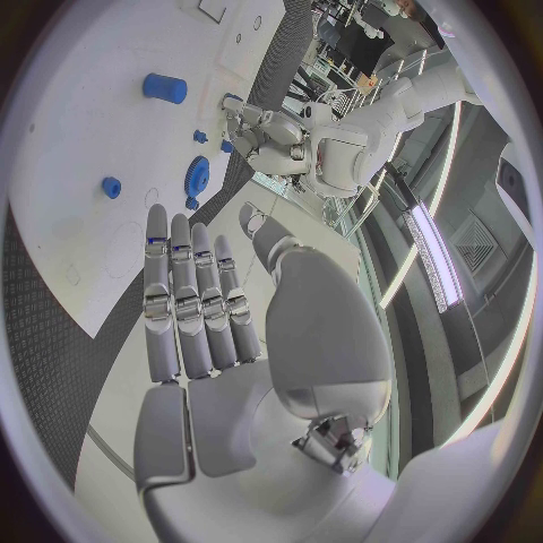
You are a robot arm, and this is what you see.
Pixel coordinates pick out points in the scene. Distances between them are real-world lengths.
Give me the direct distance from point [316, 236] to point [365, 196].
2.48 m
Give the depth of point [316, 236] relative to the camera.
1.45 m
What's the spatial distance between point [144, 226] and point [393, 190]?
3.23 m
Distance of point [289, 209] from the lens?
1.44 m
